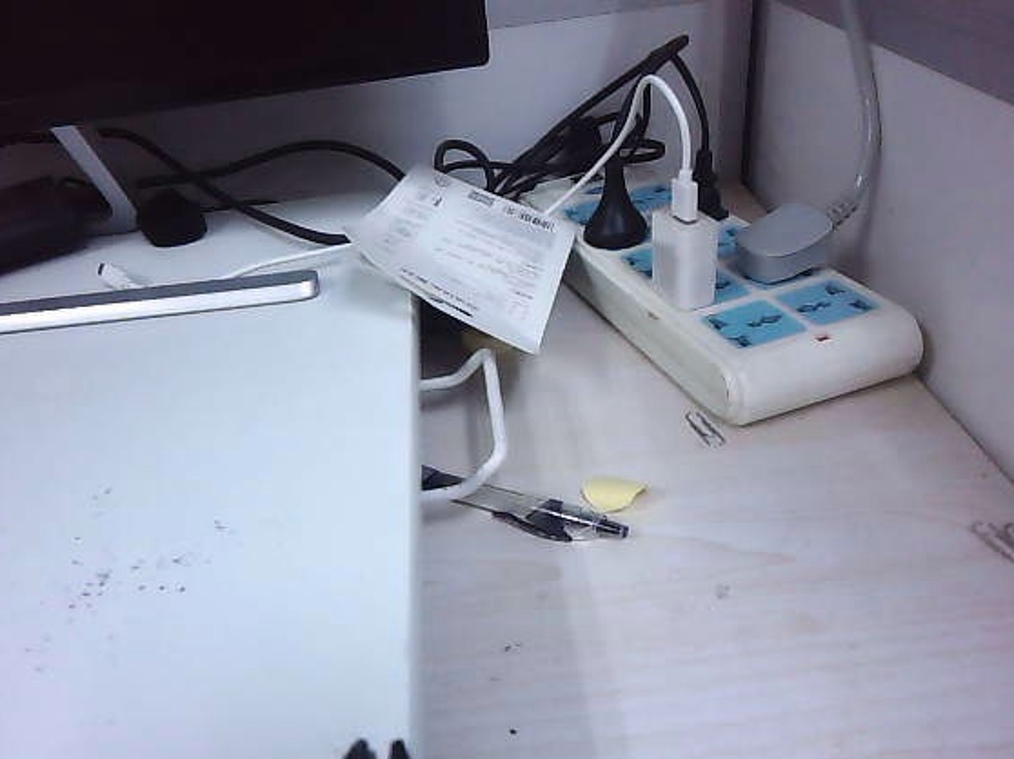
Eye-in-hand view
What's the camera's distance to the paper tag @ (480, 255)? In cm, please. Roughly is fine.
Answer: About 43 cm
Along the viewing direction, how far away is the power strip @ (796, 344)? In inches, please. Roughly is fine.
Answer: About 15 in
